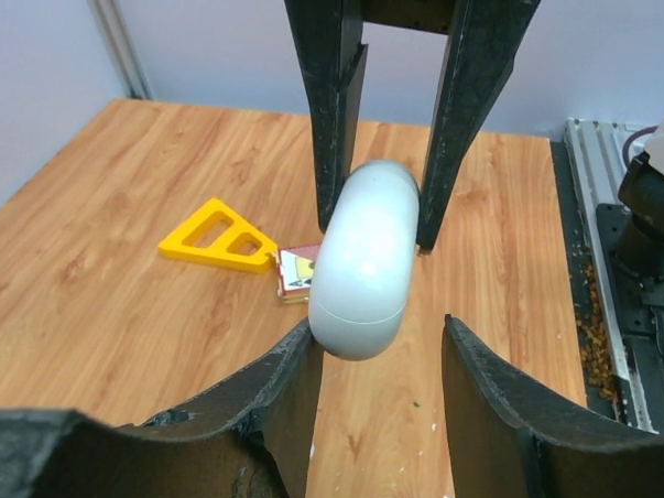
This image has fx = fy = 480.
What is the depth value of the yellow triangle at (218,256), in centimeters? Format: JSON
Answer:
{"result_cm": 52.9}
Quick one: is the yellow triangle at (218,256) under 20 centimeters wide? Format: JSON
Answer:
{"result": true}
